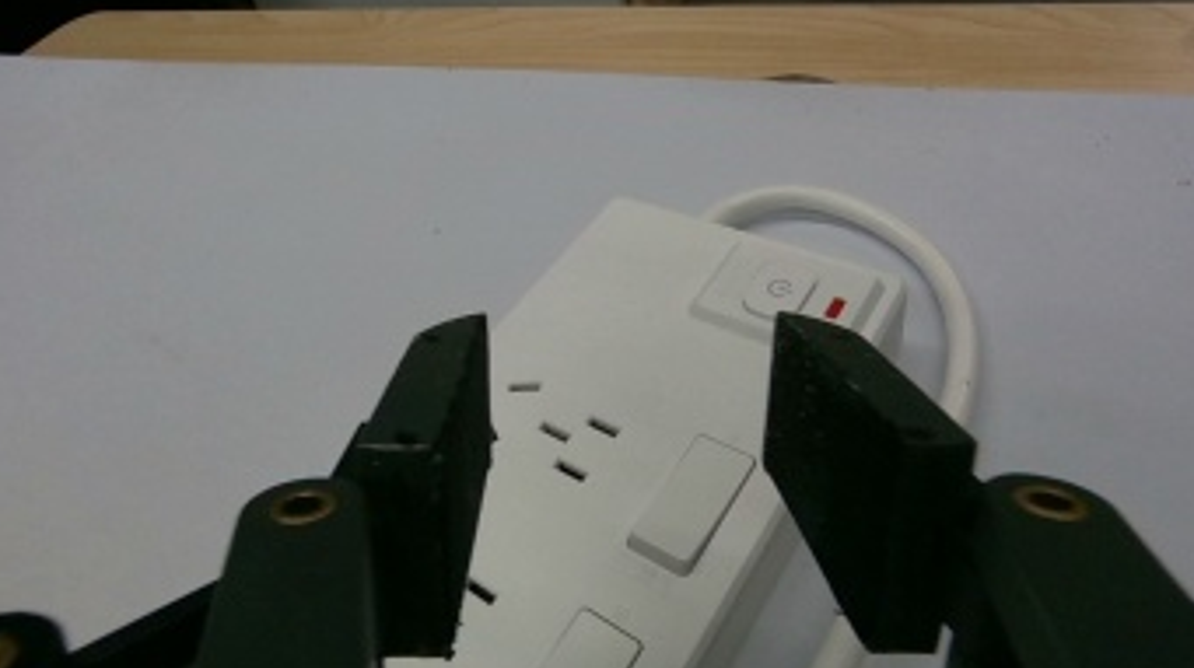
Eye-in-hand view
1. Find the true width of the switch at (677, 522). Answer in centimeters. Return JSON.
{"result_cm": 1.3}
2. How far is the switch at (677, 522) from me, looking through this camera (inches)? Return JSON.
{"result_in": 5.8}
